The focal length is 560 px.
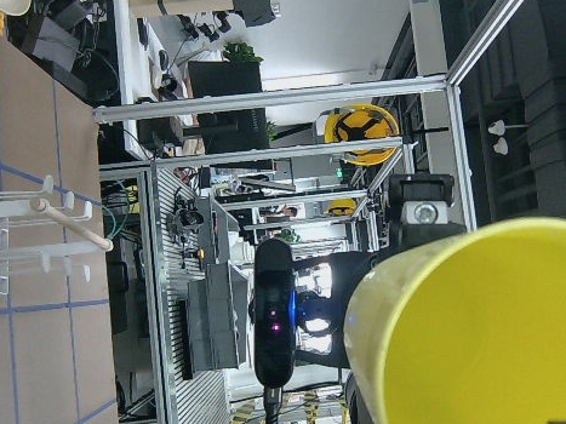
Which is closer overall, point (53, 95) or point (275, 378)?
point (275, 378)

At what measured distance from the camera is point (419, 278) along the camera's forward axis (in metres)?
0.136

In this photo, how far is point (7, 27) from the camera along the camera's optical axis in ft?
3.901

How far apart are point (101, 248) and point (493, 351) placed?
83.5 cm

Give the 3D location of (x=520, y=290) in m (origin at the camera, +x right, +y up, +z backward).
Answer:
(0.079, -0.026, -0.181)

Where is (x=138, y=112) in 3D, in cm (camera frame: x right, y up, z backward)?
(-36.1, 25.1, -146.3)

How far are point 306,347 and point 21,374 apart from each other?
786mm

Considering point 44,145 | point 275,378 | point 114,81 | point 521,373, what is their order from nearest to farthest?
point 521,373 → point 275,378 → point 44,145 → point 114,81

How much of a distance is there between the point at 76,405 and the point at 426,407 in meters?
1.130

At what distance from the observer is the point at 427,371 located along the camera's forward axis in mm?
198

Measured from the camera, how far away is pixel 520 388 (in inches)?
7.19

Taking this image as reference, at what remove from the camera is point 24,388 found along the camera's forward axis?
96.3 cm

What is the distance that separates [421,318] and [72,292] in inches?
44.18

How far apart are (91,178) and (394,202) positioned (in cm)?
125.9

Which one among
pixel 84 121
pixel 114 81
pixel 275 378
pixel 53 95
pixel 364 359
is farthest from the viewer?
pixel 114 81

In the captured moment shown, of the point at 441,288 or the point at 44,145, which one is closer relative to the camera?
the point at 441,288

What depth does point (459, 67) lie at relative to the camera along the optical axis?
133.9 centimetres

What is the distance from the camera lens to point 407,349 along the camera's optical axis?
200 mm

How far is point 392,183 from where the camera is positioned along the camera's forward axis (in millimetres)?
254

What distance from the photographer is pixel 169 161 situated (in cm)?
207.6

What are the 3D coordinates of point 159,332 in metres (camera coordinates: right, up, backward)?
(-0.416, -0.409, -1.922)

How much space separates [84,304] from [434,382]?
118.2 cm

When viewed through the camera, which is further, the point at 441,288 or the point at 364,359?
the point at 441,288
